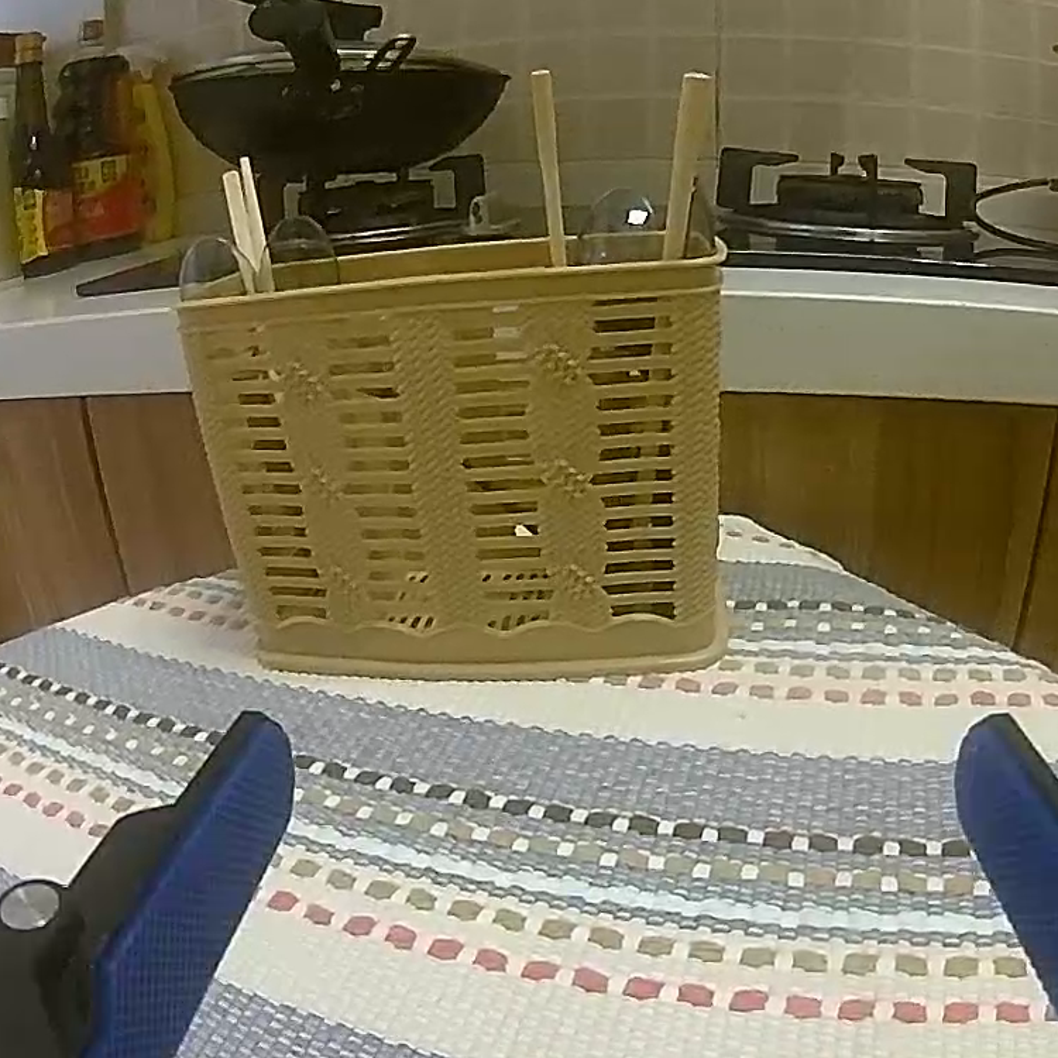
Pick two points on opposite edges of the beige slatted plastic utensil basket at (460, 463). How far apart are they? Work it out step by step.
True size ~ 16.0 cm
Edges: (449, 247), (456, 675)
Apparent size = sqrt((456 - 449)**2 + (675 - 247)**2) = 428 px
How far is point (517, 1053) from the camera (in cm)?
16.8
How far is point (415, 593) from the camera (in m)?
0.294
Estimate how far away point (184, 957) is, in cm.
6.9
